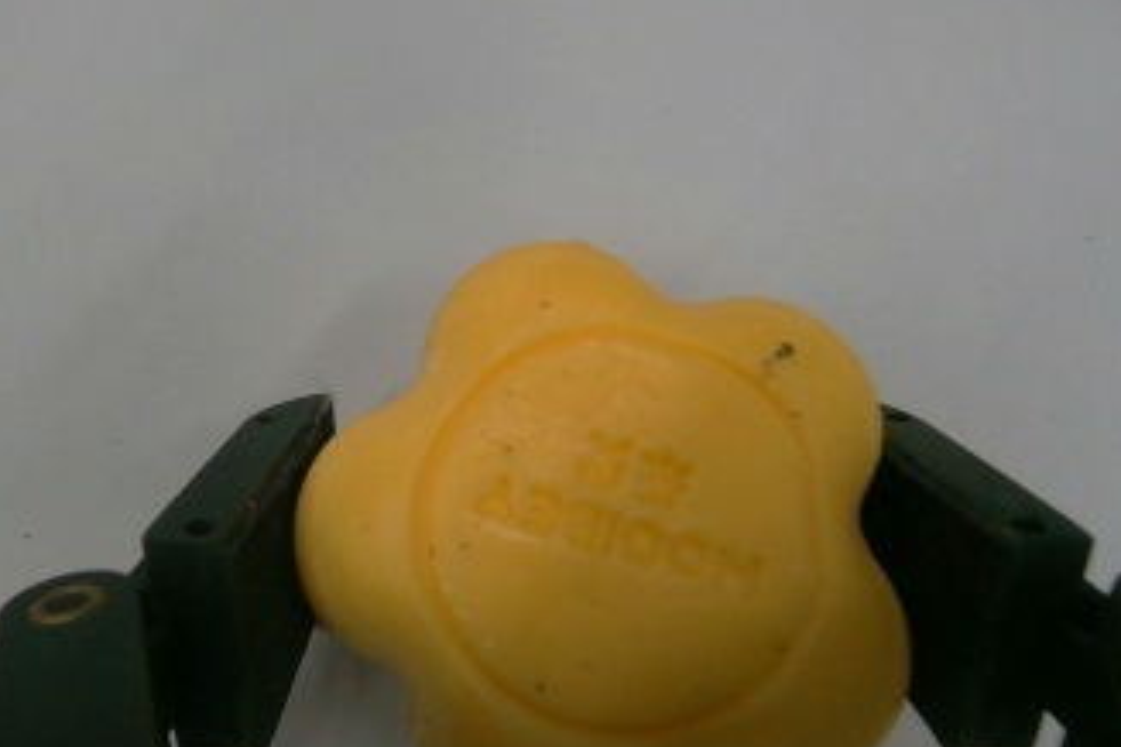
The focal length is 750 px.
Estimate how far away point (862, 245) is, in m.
0.12
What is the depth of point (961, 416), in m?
0.11
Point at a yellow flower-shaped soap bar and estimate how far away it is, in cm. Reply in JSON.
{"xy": [581, 546], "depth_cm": 6.4}
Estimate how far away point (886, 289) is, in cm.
11.6
